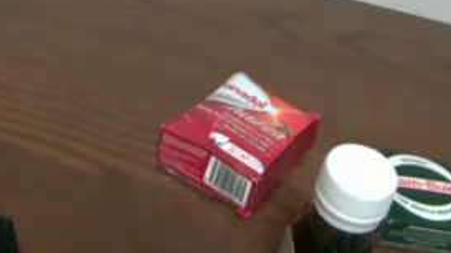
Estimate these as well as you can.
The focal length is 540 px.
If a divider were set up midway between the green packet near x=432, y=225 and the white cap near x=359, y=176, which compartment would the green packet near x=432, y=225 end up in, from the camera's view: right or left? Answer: right
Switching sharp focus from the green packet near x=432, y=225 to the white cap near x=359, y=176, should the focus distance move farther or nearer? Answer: nearer
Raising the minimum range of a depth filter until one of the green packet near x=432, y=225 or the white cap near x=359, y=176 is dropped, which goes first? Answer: the white cap
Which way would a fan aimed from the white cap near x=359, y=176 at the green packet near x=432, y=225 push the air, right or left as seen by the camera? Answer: right
